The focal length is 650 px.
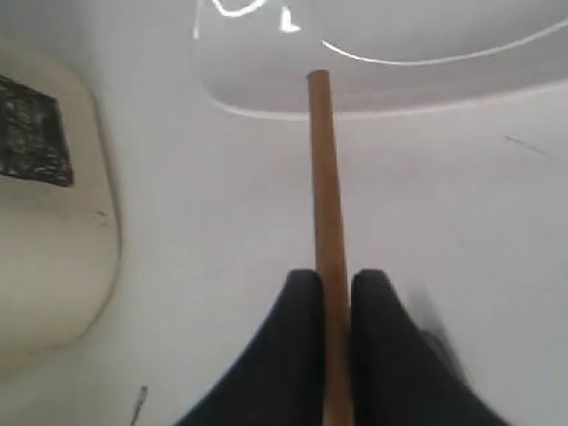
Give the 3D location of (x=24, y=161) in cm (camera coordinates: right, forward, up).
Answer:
(-11.1, 28.7, 2.3)

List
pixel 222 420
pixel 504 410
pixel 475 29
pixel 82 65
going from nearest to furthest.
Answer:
pixel 222 420 < pixel 504 410 < pixel 475 29 < pixel 82 65

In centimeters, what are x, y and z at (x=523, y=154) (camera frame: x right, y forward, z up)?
(8.1, 21.3, 2.0)

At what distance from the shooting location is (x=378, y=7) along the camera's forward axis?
255 millimetres

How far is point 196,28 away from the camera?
31.5 centimetres

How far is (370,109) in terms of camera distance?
25.2 centimetres

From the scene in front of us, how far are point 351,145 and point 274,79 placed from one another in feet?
0.17

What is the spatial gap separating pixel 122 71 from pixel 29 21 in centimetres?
10.9

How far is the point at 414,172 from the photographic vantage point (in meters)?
0.24

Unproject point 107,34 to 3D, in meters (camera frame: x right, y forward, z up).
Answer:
(-0.099, 0.365, 0.101)

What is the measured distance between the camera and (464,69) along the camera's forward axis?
0.23 m

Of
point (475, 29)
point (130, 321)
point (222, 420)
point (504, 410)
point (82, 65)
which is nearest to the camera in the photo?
point (222, 420)

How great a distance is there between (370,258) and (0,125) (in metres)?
0.17

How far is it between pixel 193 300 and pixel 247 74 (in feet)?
0.34

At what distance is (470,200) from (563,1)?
0.07 meters

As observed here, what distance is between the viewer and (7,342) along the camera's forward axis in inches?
12.31

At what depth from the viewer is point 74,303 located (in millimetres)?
313

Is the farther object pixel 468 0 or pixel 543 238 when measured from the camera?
pixel 468 0

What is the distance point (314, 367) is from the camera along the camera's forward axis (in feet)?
0.29

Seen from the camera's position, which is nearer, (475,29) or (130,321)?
(475,29)

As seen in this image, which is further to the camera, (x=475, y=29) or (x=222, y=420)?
(x=475, y=29)

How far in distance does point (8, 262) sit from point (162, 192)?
74mm

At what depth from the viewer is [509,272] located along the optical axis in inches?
8.27
